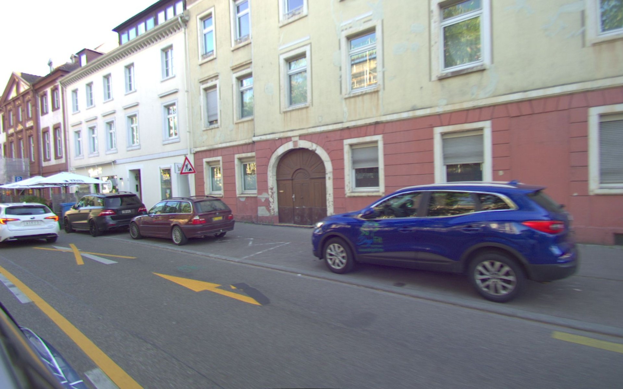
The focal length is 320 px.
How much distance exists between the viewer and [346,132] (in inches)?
431

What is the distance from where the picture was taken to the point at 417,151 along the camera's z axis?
376 inches

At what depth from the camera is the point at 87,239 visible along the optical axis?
1272 centimetres

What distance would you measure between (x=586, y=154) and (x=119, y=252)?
477 inches

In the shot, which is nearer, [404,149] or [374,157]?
[404,149]

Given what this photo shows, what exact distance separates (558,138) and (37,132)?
118 feet

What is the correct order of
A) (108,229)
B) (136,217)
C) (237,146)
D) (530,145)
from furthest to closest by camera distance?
(237,146) → (108,229) → (136,217) → (530,145)

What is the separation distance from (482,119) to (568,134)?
185cm

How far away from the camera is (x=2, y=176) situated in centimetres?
2796

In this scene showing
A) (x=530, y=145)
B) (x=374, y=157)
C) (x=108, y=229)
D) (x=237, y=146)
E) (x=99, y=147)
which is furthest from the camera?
(x=99, y=147)

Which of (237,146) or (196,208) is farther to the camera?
(237,146)

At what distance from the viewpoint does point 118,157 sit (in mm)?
21014

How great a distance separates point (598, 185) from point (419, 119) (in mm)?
4379

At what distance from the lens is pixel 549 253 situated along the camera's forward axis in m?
4.03

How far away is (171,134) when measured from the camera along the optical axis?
18587mm

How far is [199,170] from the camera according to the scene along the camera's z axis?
16471 millimetres

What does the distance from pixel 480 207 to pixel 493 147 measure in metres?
4.61

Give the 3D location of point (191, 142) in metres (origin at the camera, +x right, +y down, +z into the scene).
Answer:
(-5.98, -2.57, 16.82)

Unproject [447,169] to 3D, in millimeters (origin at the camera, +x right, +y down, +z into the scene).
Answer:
(4051, -666, 9286)

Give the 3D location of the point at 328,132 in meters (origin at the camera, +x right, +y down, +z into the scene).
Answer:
(0.76, -2.09, 11.35)

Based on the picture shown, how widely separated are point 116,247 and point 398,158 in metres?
9.25

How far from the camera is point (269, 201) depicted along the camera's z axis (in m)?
13.3

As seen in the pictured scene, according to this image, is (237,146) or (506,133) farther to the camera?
(237,146)
